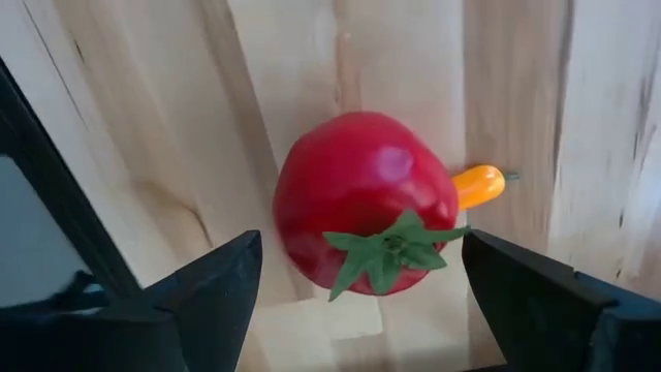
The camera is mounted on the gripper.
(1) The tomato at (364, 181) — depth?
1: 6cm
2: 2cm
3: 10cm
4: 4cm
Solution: 3
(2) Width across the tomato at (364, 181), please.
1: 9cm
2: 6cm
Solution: 2
